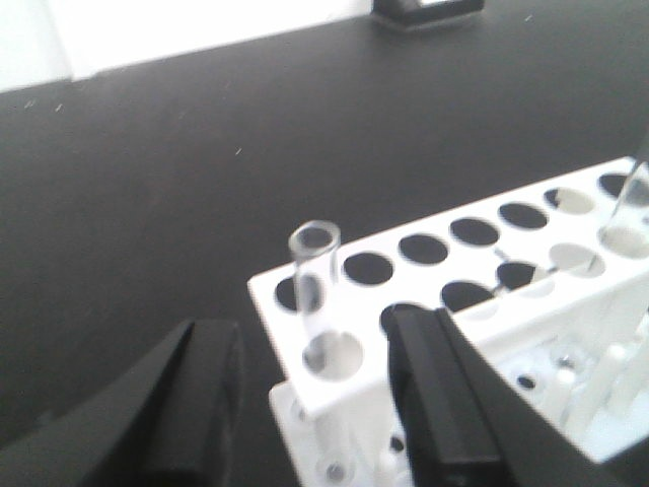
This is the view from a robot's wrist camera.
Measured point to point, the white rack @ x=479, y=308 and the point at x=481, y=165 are 28 cm apart.
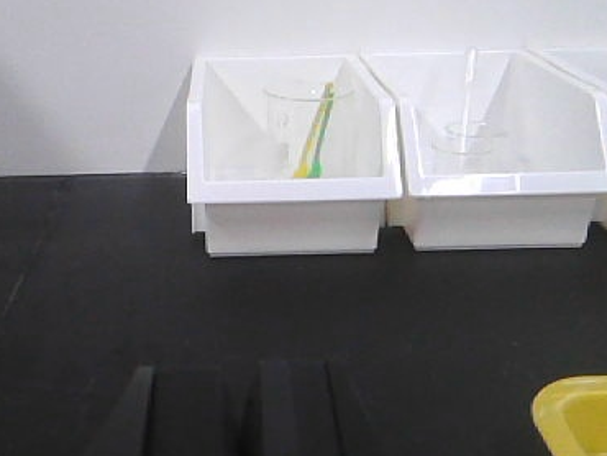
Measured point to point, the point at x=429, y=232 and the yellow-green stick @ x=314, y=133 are 14 cm apart.
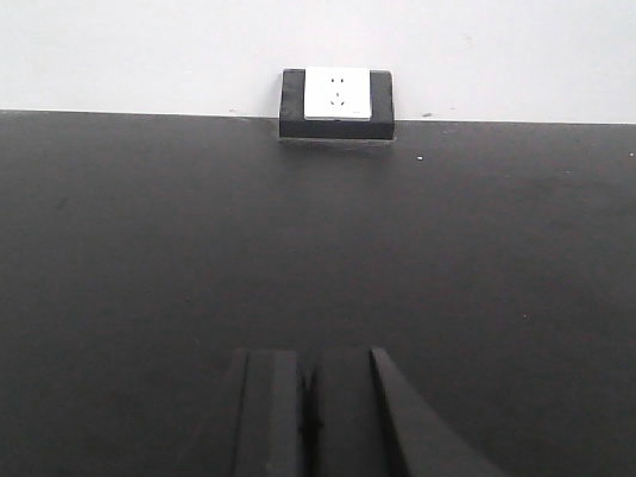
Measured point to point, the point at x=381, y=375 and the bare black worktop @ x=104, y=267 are 40 cm apart.
